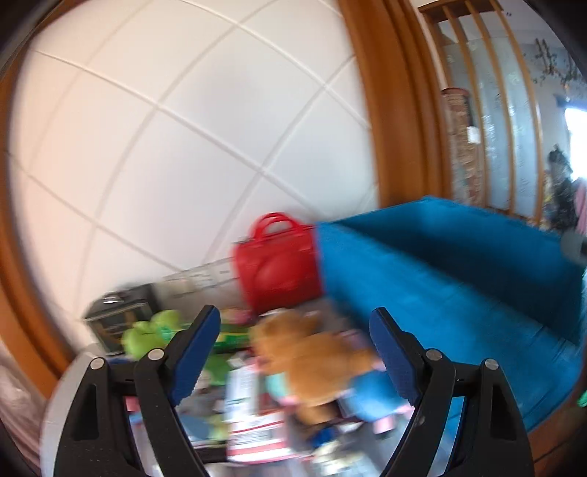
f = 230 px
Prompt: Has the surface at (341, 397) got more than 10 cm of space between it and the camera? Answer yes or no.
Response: Yes

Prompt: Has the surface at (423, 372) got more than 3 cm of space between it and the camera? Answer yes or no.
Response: Yes

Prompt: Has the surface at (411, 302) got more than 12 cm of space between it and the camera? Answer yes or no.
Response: Yes

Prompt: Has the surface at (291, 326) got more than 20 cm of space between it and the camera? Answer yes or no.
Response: Yes

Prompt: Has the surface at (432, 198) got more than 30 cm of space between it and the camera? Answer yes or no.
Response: Yes

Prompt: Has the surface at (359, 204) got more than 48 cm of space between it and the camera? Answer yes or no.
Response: Yes

